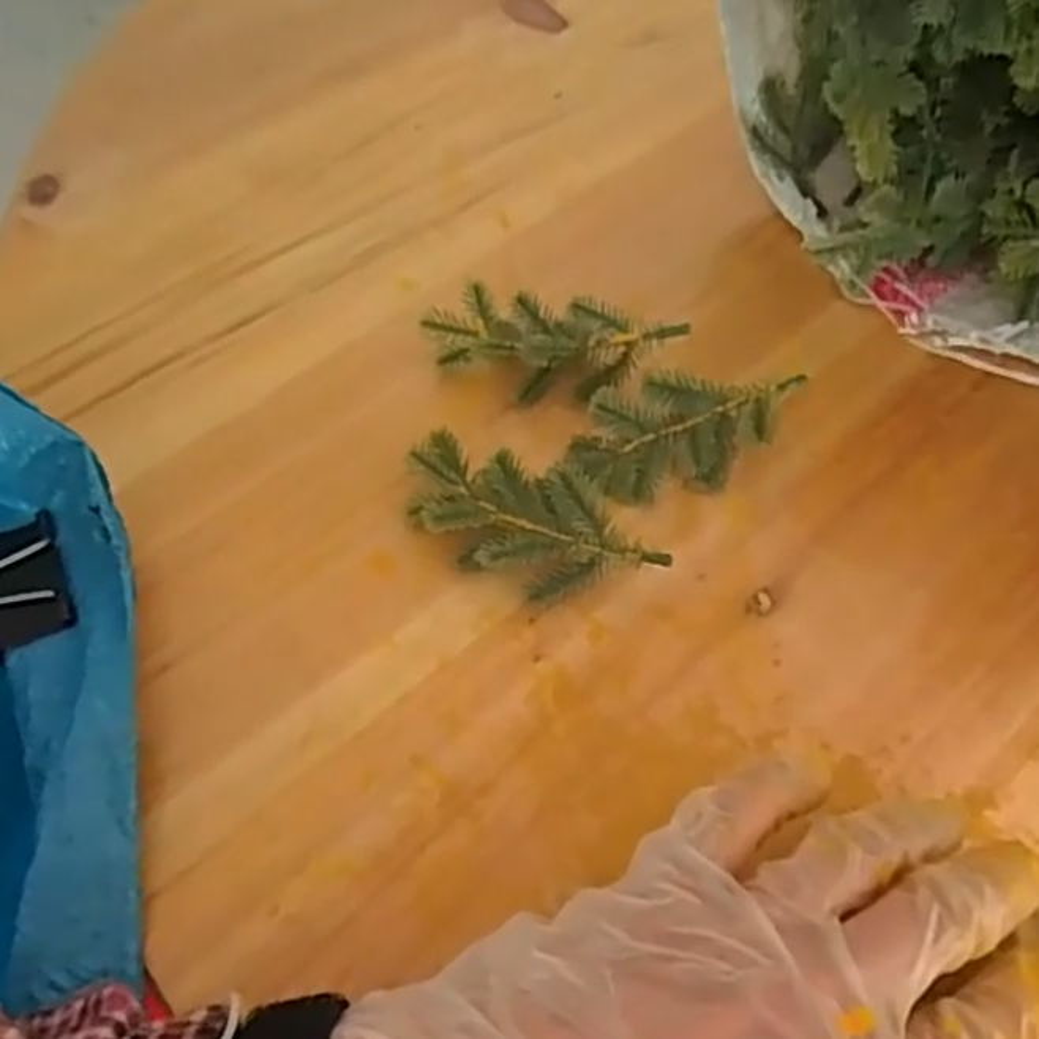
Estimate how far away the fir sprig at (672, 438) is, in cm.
35.7
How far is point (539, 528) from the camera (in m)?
0.324
